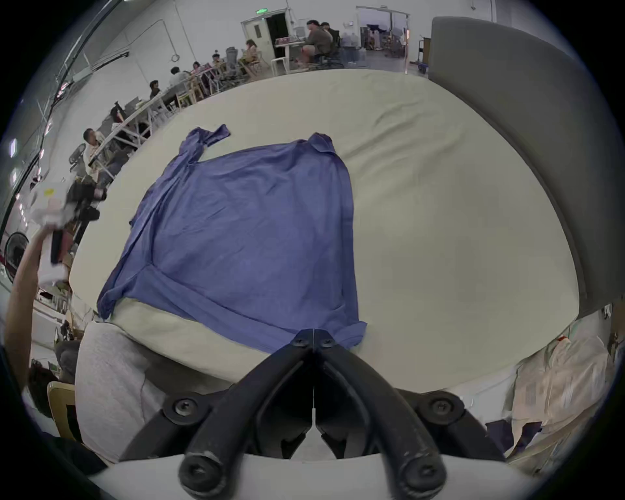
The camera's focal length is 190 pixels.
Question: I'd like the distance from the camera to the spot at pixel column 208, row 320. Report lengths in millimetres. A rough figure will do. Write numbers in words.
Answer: two hundred fourteen millimetres

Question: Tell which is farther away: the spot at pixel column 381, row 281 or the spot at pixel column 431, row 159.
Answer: the spot at pixel column 431, row 159

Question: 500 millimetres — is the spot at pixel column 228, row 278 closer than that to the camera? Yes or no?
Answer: yes

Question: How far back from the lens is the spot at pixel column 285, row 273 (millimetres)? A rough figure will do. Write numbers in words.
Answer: two hundred twenty-nine millimetres

